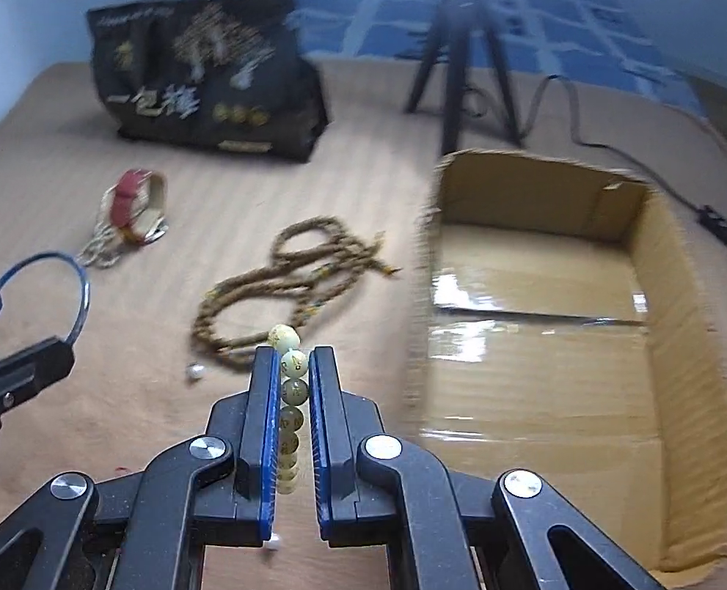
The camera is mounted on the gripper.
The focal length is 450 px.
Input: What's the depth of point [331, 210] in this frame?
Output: It's about 34.5cm away.
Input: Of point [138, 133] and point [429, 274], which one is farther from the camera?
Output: Point [138, 133] sits farther back.
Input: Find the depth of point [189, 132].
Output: It's roughly 37.9cm from the lens.
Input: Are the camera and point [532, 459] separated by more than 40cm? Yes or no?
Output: no
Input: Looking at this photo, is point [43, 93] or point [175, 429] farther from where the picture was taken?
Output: Point [43, 93] is farther.
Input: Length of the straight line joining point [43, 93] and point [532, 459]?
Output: My estimate is 71.4cm.
